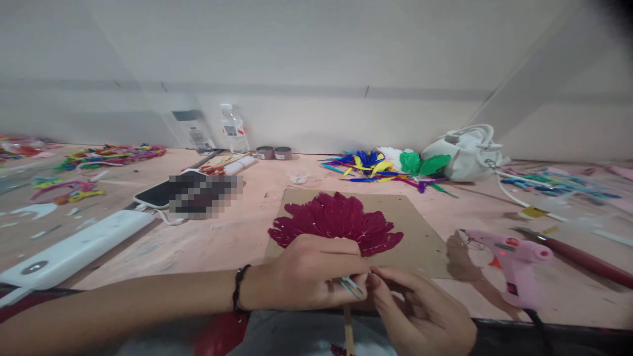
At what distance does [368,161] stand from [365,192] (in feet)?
0.64

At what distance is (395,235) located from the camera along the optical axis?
30.0 cm

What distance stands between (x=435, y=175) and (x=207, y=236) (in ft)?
2.14

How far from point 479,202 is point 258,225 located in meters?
0.56

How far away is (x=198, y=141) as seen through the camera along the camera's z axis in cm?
56.9

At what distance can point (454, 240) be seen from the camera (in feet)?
0.99

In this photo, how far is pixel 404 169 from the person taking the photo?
0.51 m

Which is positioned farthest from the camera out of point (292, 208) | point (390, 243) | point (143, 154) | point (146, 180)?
point (143, 154)

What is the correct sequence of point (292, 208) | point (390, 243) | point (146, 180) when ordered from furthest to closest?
point (146, 180) > point (292, 208) > point (390, 243)

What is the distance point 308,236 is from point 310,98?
2.097 feet

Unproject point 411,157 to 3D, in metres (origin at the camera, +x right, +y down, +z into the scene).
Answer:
(0.333, -0.098, 0.525)

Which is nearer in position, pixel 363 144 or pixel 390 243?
pixel 390 243

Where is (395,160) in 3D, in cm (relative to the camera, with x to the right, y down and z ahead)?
(29.1, -9.1, 54.6)

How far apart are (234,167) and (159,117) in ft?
1.19

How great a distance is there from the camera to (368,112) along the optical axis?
2.022 feet

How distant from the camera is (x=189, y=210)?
34.9 cm

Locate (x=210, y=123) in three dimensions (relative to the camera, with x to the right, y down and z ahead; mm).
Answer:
(-355, -267, 558)

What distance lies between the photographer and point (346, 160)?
590 mm

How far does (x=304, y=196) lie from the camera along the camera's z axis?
401 mm

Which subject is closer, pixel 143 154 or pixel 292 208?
pixel 292 208

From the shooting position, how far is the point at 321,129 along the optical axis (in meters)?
0.61

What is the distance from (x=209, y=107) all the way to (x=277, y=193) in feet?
1.51
